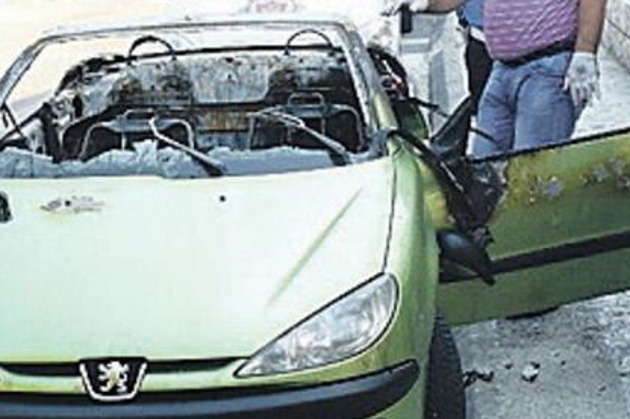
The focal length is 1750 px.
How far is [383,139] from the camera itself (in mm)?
5695

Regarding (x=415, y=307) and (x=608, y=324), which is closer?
(x=415, y=307)

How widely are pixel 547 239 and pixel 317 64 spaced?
1.36m

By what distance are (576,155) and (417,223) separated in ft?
2.70

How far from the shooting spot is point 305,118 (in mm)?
6171

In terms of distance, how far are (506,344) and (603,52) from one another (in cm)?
1073

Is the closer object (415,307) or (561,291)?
(415,307)

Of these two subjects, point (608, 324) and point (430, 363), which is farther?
point (608, 324)

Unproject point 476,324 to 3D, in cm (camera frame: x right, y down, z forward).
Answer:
(58, 42, 637)

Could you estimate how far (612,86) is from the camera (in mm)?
13905

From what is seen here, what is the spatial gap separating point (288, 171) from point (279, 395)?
3.65 ft

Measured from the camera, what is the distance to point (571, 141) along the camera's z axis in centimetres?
583

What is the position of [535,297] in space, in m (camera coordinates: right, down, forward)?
(0.73, 0.29, 5.87)

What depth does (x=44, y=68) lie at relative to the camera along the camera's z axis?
11.4 m

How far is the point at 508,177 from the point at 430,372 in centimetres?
94

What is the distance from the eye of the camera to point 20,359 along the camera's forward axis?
456cm

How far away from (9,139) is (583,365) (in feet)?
7.00

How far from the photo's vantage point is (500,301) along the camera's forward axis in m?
5.82

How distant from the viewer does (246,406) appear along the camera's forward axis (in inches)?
177

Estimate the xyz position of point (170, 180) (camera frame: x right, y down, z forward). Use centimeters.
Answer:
(-45, -9, 542)

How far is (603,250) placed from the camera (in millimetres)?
5862
